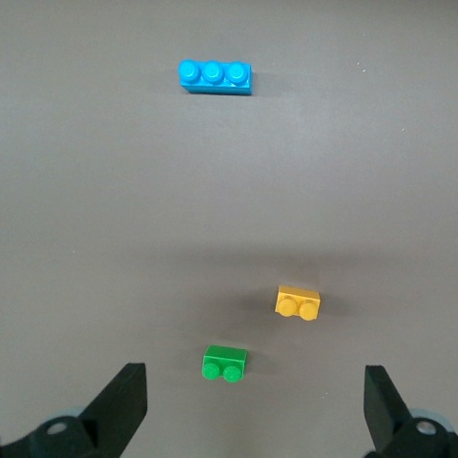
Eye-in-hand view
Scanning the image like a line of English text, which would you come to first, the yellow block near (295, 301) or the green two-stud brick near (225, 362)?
The green two-stud brick
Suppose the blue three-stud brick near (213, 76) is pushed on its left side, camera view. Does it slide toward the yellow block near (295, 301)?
Yes
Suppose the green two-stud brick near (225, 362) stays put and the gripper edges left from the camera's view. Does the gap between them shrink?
Yes
